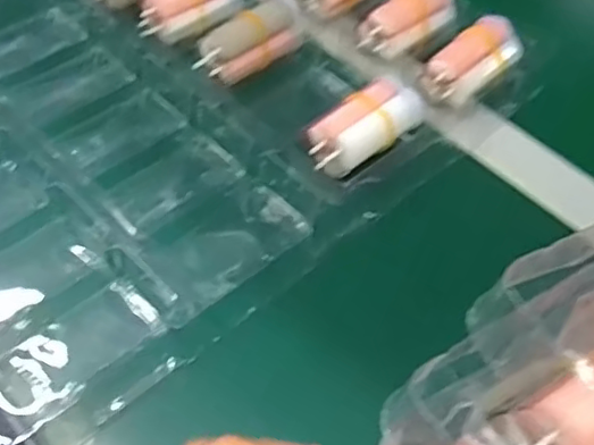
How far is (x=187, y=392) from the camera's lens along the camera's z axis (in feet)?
1.06

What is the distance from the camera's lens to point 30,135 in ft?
1.22

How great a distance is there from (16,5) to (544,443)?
1.292 ft

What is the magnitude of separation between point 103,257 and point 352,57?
0.22 m

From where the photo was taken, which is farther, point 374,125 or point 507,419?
point 374,125

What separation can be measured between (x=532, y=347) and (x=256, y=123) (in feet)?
0.77

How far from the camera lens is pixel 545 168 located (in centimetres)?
42.5

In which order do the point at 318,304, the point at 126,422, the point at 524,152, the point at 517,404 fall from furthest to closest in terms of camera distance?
the point at 524,152 > the point at 318,304 > the point at 126,422 > the point at 517,404

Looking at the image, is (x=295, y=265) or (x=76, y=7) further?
(x=76, y=7)

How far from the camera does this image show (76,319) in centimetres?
31.8

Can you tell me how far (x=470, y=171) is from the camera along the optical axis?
417mm

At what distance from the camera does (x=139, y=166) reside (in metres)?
0.37

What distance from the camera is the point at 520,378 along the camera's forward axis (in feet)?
0.71

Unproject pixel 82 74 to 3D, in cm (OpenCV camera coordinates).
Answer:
(-13.4, -9.2, 41.6)

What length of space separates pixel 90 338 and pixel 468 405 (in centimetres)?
18.1

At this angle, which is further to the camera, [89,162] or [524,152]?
[524,152]

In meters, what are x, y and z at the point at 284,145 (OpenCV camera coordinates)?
(-0.008, -0.044, 0.398)

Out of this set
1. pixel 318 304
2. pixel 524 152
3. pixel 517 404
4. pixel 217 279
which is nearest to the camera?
pixel 517 404

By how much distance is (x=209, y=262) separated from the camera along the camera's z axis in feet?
1.12

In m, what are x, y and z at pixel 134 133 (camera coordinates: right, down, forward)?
(-0.094, -0.051, 0.386)

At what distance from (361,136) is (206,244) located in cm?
10.3

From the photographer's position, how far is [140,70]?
16.41 inches

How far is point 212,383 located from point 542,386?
17.1 cm
